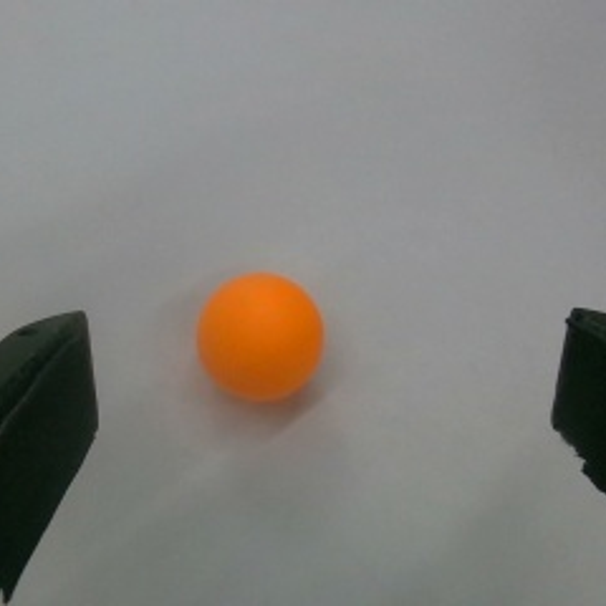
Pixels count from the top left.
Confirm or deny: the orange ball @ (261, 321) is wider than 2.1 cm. Yes
